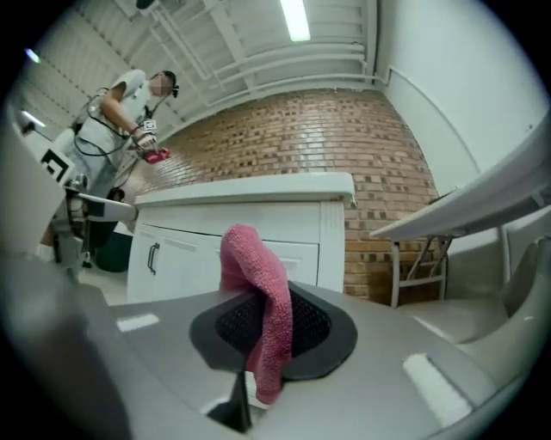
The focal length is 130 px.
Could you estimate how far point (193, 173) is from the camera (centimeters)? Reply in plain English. Somewhere near 122.4 centimeters.
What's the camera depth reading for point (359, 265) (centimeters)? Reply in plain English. 59.3 centimeters.
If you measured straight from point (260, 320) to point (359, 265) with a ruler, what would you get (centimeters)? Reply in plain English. It comes to 69.4 centimeters.
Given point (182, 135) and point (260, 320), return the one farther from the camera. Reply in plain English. Looks like point (182, 135).
